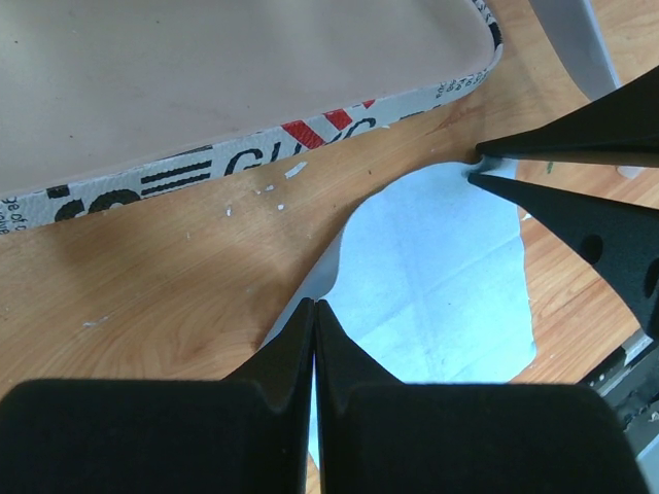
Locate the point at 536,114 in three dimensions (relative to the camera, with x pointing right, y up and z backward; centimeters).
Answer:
(9.2, 5.9, -20.0)

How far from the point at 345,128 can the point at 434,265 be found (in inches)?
4.13

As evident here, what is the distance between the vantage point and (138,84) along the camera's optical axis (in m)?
0.107

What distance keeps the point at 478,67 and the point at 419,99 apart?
21 millimetres

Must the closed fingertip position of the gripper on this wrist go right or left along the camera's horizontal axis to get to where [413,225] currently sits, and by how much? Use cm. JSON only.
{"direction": "right", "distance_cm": 4.0}

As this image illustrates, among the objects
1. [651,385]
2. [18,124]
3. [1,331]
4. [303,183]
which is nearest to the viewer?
[18,124]

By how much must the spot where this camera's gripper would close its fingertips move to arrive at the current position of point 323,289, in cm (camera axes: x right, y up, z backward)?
(0.4, 0.4, -1.9)

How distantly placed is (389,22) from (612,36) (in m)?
0.138

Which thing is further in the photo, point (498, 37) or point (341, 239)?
point (341, 239)

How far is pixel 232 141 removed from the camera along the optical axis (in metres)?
0.086

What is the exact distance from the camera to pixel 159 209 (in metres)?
0.132

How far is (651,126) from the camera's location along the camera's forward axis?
3.99 inches

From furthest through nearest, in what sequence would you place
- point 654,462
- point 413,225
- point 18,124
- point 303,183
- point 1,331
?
point 654,462, point 413,225, point 303,183, point 1,331, point 18,124

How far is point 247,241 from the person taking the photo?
14.8 centimetres

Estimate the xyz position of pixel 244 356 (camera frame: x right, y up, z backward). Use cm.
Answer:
(-3.1, -4.0, -16.0)

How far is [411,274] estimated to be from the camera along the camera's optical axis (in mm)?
187

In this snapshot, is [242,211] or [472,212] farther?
[472,212]

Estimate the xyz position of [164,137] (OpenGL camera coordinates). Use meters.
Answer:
(-0.039, 0.026, -0.102)

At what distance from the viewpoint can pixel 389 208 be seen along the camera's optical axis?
6.80 inches

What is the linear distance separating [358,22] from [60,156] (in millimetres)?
93

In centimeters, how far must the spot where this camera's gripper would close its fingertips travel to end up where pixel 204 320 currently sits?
3.7

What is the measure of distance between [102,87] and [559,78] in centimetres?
18.7

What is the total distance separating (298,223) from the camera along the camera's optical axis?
0.156m

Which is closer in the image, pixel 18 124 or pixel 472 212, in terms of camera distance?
pixel 18 124

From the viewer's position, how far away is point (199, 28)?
11.9cm

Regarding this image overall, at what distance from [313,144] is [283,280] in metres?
0.070

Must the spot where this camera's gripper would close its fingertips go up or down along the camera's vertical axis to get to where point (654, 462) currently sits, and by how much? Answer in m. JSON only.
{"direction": "down", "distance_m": 0.166}
